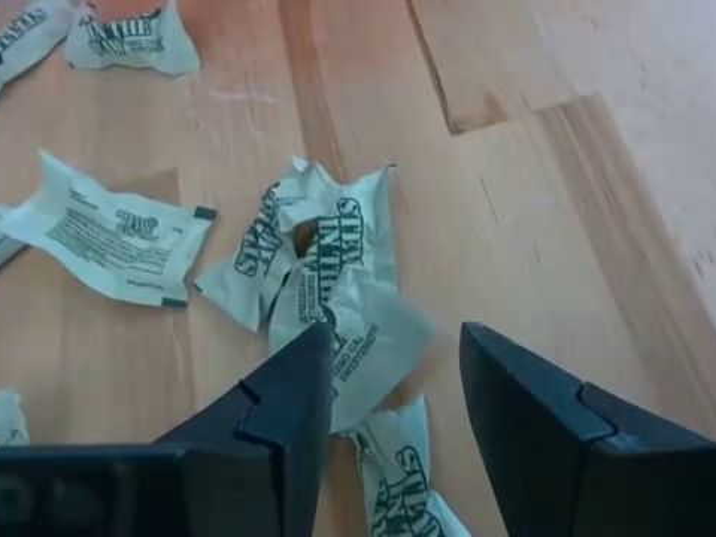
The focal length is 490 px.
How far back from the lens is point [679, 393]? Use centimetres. The depth is 10.8 centimetres.
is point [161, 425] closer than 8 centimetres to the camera No.
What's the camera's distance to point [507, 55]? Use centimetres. I'd estimate 14.8 centimetres.
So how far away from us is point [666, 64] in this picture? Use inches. It's about 5.4 inches away.
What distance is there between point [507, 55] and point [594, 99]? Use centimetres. Around 2.9 centimetres.
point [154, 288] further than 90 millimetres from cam Yes.
